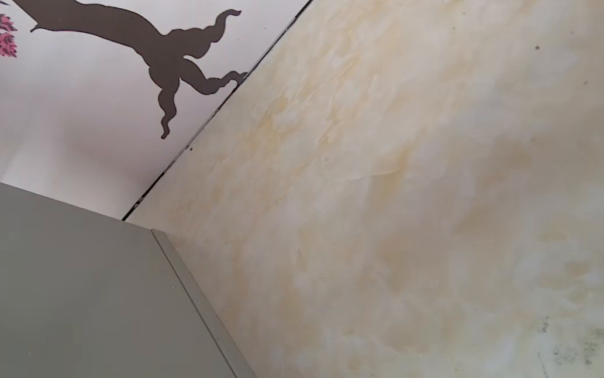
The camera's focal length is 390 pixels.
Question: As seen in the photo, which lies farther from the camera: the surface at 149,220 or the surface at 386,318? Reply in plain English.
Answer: That's the surface at 149,220.

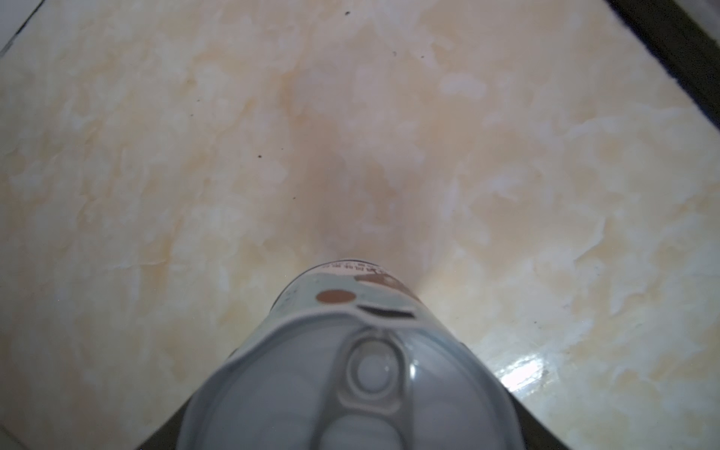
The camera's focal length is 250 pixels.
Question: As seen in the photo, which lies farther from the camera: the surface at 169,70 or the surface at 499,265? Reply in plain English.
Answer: That's the surface at 169,70.

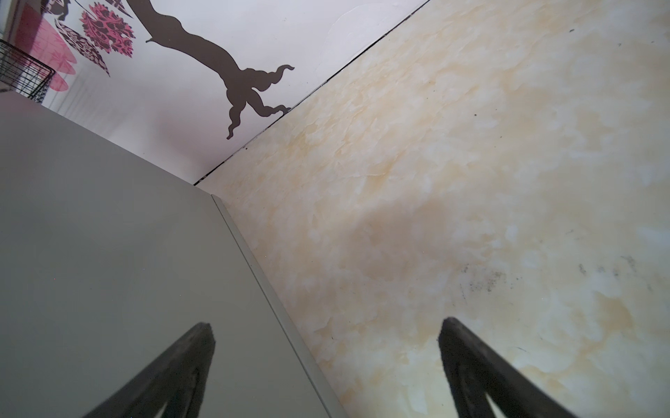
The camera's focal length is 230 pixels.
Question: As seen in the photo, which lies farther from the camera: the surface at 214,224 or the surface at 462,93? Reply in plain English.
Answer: That's the surface at 214,224.

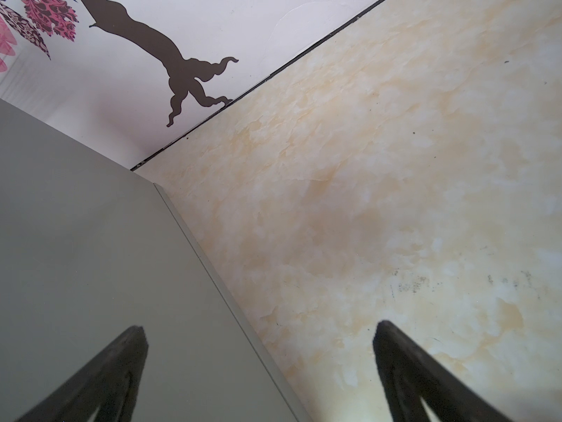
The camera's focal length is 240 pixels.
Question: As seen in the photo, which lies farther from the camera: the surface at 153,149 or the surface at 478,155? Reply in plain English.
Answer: That's the surface at 153,149.

